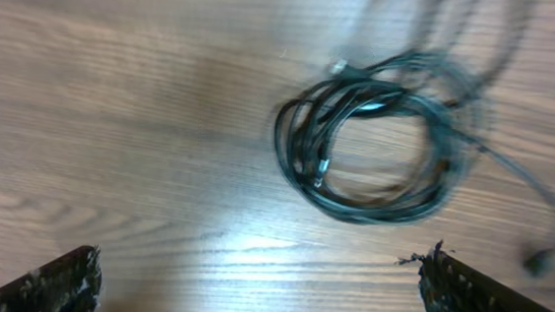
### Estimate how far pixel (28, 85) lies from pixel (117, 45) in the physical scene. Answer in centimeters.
8 cm

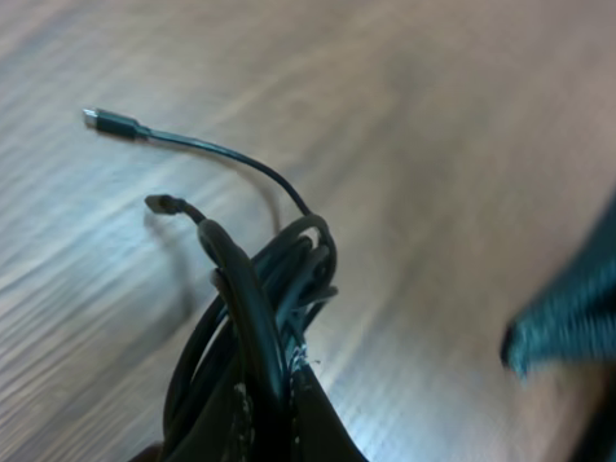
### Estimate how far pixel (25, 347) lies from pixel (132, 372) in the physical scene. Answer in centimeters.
6 cm

